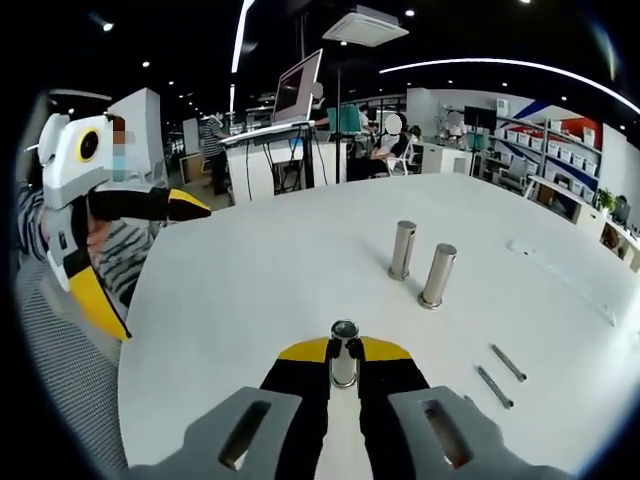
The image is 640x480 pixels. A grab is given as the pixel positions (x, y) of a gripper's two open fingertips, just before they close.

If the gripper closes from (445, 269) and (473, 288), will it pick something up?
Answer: No

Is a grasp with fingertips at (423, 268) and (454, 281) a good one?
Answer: Yes

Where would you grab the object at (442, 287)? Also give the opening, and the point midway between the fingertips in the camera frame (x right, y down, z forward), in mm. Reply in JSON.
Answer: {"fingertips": [[418, 269], [458, 282]], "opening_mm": 41, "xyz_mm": [98, 29, 180]}

